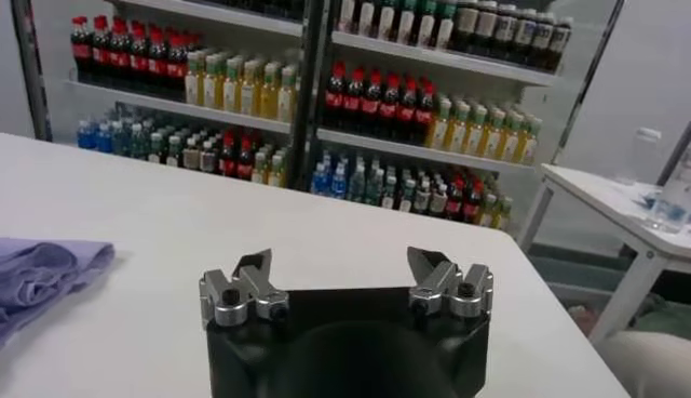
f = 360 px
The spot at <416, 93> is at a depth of 1.4 m.
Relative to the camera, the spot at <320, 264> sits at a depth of 0.5 m.
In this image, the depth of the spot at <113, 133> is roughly 1.4 m.
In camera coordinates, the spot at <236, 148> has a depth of 1.5 m.
